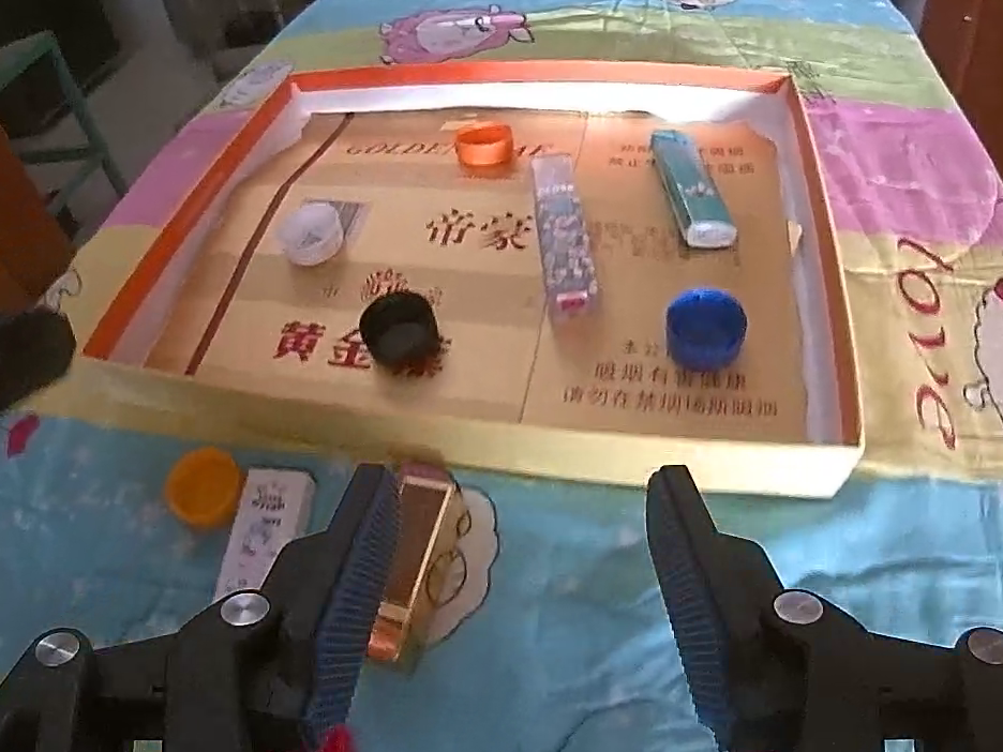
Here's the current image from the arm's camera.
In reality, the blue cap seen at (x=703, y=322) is 0.030 metres wide.
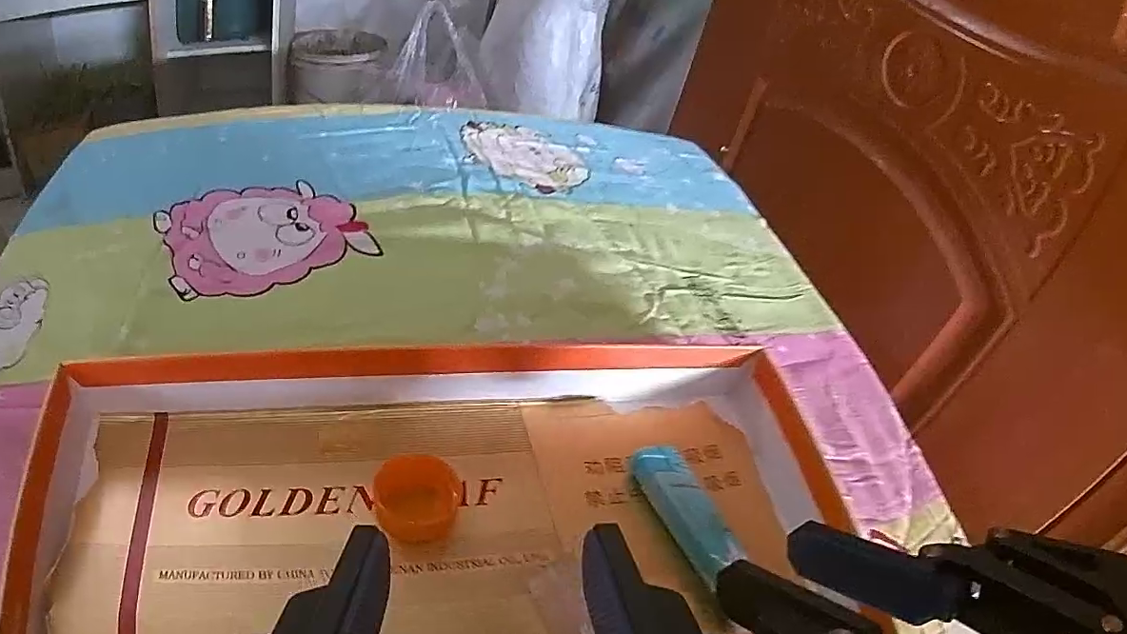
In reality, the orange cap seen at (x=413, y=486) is 0.029 metres wide.
